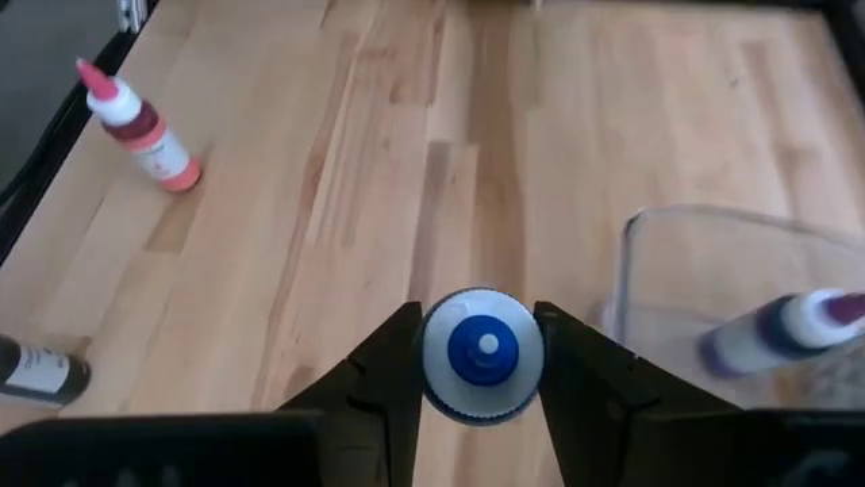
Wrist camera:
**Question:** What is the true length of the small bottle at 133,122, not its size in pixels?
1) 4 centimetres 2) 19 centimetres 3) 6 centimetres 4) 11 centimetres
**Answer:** 4

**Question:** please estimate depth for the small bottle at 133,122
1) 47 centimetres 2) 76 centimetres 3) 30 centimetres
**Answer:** 3

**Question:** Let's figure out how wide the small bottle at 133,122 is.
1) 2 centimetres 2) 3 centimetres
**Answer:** 2

